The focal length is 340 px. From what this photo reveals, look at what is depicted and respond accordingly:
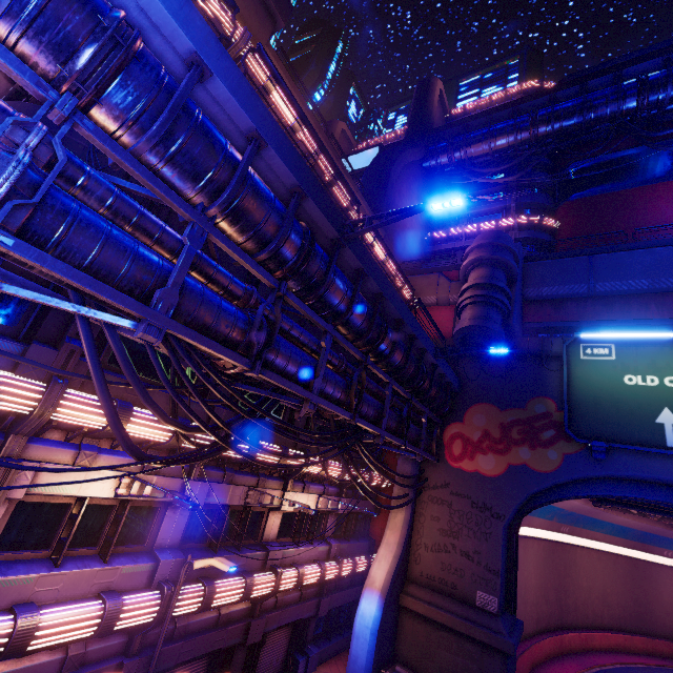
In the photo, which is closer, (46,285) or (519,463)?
(46,285)

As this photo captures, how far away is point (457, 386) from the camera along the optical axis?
2048 centimetres

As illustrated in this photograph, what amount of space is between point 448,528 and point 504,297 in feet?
42.7

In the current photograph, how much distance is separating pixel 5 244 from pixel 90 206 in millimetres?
2239

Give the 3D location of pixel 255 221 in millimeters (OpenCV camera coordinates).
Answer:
(-1813, -2561, 7484)

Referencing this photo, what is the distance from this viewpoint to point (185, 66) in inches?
242

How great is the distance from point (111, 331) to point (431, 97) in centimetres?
4831

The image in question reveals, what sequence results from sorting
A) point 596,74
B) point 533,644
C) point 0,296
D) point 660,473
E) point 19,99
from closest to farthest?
point 0,296
point 19,99
point 660,473
point 533,644
point 596,74

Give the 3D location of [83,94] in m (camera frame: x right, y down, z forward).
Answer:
(-3.83, -3.67, 5.09)

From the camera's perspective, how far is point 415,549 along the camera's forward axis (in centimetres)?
1859

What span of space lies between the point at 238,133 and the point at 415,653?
22591mm

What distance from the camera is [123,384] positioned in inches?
266

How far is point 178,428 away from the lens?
7.54 meters

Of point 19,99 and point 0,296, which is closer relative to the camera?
point 0,296

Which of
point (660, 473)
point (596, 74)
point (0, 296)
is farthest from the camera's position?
point (596, 74)

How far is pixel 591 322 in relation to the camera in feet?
68.3

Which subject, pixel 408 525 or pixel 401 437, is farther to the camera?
pixel 408 525

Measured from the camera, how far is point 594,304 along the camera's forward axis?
2108 centimetres

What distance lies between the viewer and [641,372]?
16.3 meters

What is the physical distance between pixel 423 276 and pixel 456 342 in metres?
10.5

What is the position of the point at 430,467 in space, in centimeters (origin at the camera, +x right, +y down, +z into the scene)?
(559, 778, 2000)

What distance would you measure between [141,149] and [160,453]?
8.80 m

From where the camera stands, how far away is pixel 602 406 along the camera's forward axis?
16578mm
